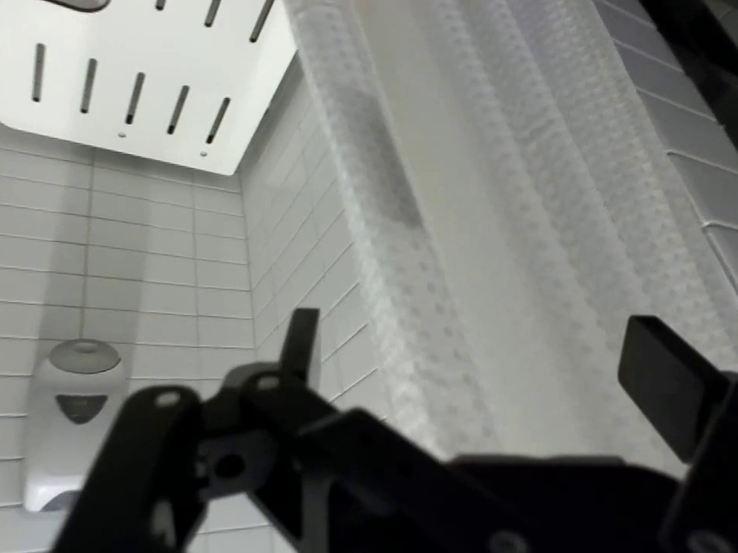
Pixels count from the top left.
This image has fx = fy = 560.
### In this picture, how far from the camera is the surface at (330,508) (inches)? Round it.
4 inches

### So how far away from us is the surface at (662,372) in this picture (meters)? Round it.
0.14 meters

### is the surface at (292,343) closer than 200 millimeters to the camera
yes

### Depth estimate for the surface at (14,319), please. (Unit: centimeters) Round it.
103 centimeters

